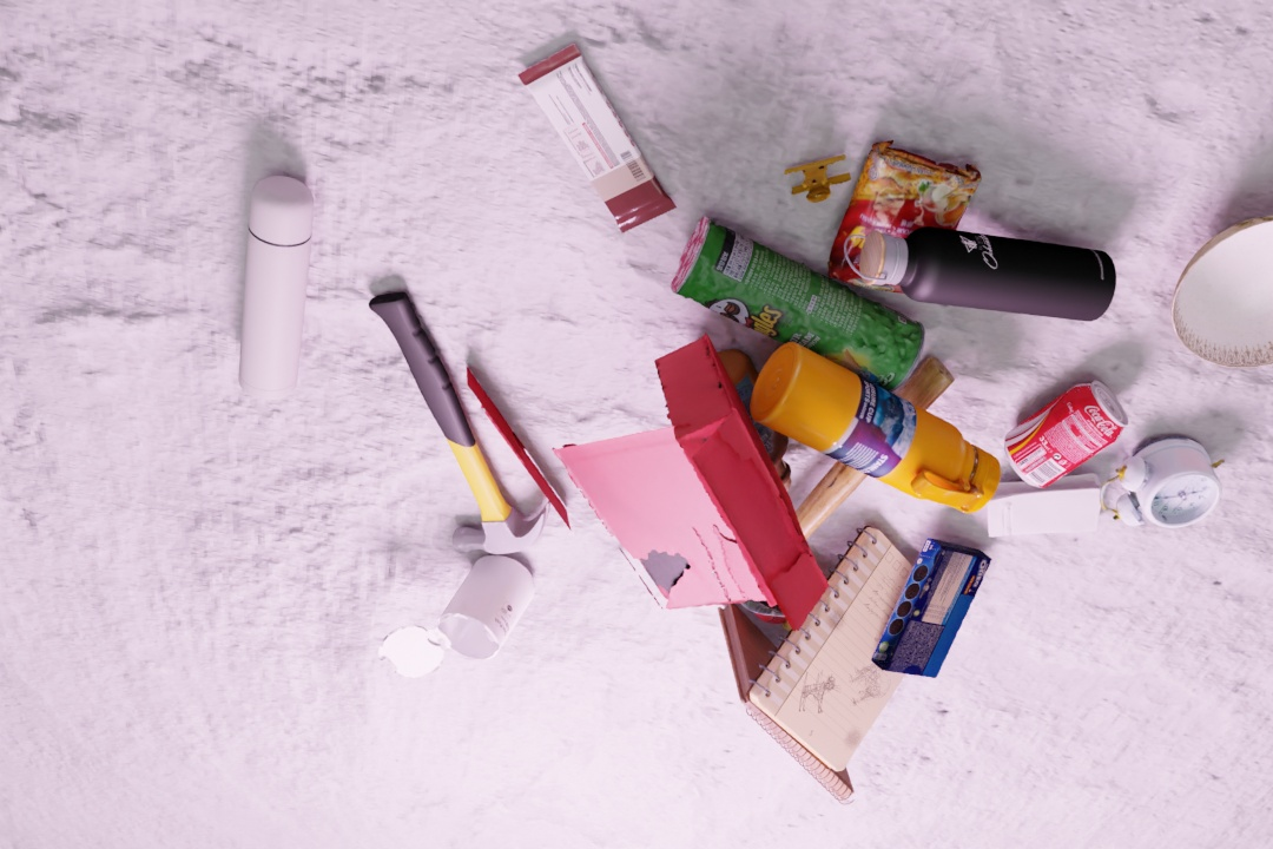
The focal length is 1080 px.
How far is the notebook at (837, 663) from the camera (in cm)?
115.3
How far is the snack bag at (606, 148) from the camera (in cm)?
89.1
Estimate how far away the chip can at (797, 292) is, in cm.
94.7
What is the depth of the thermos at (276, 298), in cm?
98.0
